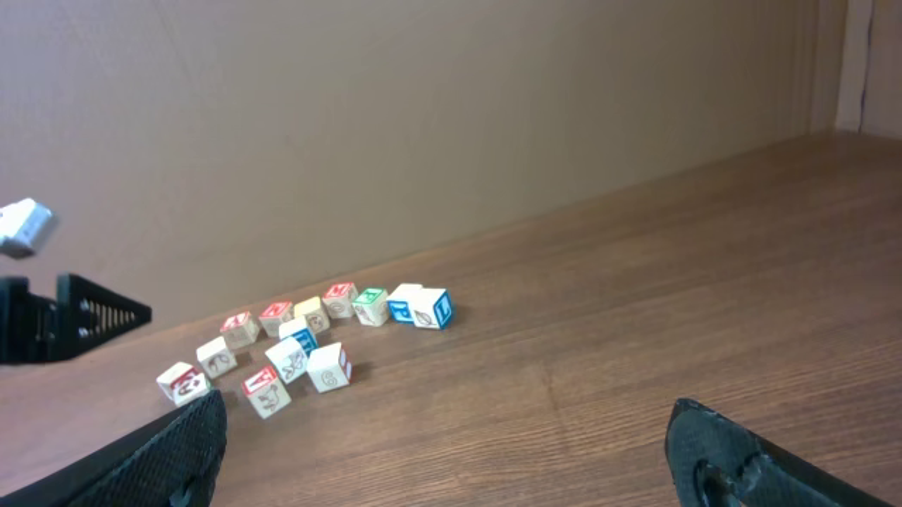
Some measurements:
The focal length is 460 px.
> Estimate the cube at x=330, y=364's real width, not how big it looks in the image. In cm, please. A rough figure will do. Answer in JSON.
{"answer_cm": 4}
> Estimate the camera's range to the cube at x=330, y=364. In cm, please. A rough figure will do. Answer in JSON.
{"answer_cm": 41}
